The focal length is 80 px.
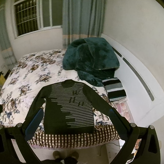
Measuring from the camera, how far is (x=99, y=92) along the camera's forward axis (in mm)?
885

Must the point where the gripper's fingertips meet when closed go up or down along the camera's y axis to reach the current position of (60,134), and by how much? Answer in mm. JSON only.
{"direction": "down", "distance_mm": 388}

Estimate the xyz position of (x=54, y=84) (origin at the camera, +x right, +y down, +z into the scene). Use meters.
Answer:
(-0.328, 0.026, 0.898)

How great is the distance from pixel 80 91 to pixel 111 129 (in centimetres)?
51.7

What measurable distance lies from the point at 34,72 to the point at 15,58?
4.518 feet

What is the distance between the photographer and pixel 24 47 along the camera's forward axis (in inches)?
58.10

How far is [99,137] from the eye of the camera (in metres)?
0.513

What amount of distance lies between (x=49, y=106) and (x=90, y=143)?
522 mm

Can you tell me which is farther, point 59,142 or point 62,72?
point 62,72

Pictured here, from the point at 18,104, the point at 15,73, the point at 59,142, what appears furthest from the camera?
the point at 15,73

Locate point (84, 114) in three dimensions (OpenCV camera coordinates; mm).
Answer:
(24, 297, 682)

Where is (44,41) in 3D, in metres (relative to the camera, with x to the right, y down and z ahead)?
(-0.855, -0.959, 1.484)

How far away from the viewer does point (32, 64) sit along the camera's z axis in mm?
1156

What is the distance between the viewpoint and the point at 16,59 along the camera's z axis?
63.87 inches

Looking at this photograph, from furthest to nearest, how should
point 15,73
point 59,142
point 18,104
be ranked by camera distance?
point 15,73
point 18,104
point 59,142

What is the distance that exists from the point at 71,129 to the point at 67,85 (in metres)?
0.493

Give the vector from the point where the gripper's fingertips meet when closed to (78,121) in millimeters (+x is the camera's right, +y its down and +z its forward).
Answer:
(-18, 306, 502)

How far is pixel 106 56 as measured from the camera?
771 mm

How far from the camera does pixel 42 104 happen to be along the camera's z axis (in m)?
0.720

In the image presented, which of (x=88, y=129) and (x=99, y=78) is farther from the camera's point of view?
(x=99, y=78)

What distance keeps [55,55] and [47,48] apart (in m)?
0.543

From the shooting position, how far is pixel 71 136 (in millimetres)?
522

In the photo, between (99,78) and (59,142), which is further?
(99,78)

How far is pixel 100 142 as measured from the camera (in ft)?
1.613

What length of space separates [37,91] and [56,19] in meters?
1.333

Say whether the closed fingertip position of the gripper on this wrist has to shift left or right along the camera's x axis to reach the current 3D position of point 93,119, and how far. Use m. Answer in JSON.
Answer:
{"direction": "right", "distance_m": 0.118}

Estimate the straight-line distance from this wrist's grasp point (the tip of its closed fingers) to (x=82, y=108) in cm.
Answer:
63.4
